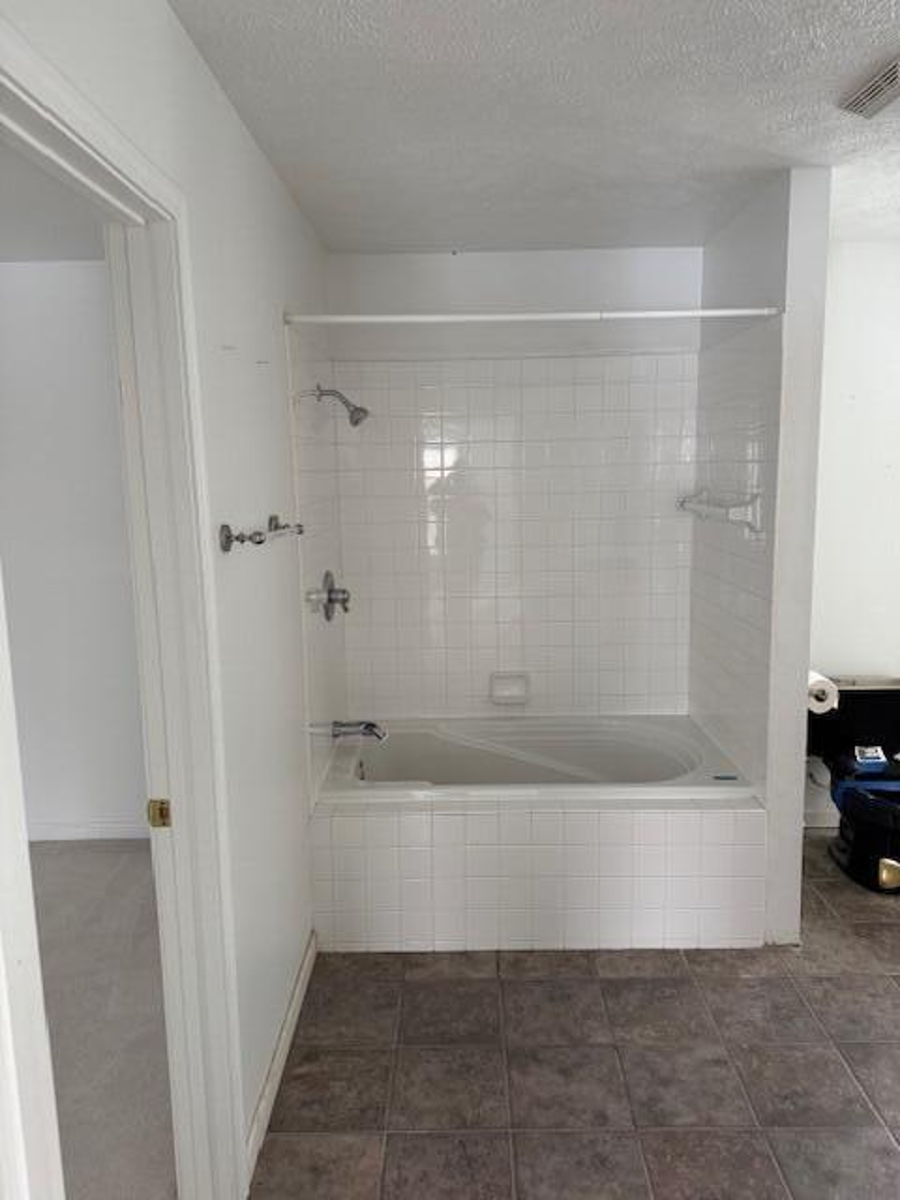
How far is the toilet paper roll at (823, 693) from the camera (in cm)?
290.6
